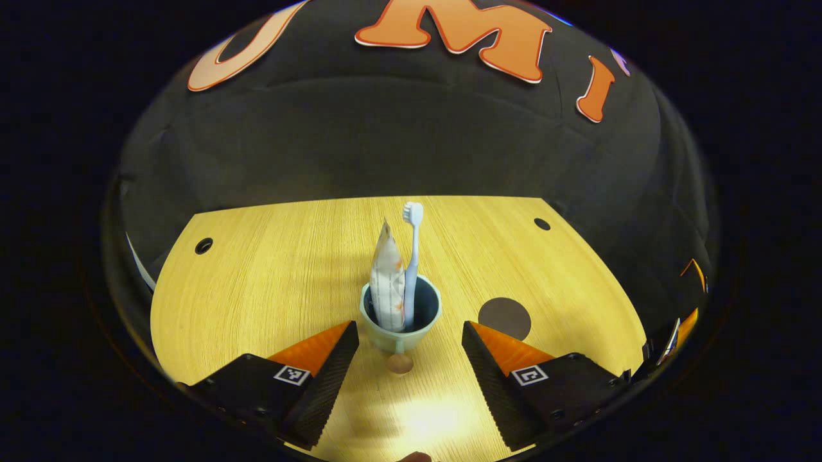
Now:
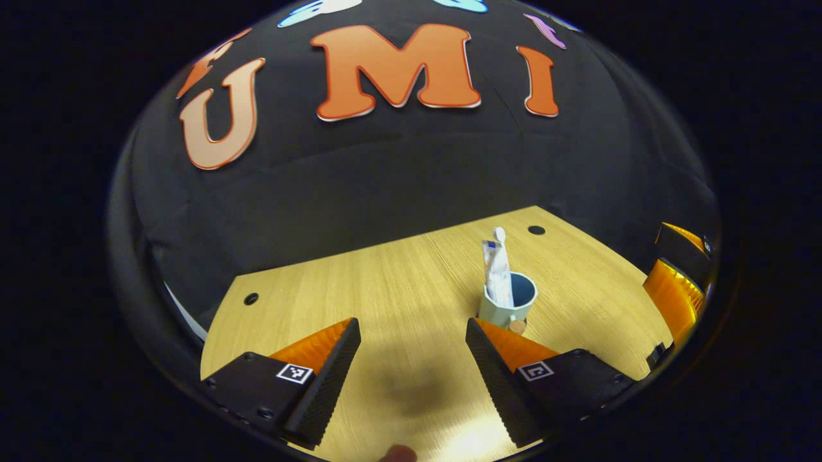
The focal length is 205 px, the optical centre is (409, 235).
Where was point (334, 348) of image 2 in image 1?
on the gripper
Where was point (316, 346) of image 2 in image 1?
on the gripper
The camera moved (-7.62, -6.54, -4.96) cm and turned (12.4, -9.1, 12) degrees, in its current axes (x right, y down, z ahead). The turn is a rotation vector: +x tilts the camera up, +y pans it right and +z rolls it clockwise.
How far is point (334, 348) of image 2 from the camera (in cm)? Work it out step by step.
Same point in image 1: it moves with the camera, so can't triangulate
Estimated depth ≈ 9.2 cm
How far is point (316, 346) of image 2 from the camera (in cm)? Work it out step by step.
Same point in image 1: it moves with the camera, so can't triangulate
Estimated depth ≈ 9.1 cm
